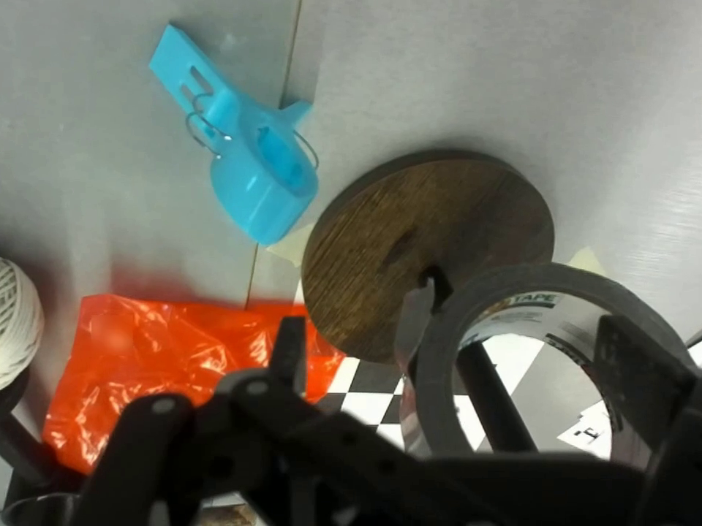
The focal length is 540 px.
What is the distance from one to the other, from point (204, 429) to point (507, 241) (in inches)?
10.97

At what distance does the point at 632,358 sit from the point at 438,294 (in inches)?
7.97

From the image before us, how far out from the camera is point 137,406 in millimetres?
107

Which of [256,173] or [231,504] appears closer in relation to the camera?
[256,173]

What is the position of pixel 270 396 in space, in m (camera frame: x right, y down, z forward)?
(-0.017, 0.028, 0.113)

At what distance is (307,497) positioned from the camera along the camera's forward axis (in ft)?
0.320

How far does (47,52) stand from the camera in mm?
237

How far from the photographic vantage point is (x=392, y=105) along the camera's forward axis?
289mm

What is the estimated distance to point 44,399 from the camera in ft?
1.198

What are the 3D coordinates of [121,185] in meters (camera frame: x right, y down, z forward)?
(-0.122, -0.041, 0.283)

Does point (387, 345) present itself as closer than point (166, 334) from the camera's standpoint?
No

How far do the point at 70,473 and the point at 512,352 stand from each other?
13.65 inches

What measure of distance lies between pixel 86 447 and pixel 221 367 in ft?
0.360

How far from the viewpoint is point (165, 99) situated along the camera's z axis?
0.260 meters

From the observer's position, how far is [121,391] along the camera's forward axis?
0.344 metres

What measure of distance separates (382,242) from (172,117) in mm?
141

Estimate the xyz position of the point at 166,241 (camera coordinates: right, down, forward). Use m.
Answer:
(-0.107, -0.013, 0.311)

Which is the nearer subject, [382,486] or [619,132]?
[382,486]

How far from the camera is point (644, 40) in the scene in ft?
0.961

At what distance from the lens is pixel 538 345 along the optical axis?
445mm

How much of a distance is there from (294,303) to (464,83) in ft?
0.581

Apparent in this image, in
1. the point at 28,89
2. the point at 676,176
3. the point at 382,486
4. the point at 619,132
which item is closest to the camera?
the point at 382,486

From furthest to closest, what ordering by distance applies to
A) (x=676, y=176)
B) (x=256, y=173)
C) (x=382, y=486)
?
(x=676, y=176)
(x=256, y=173)
(x=382, y=486)
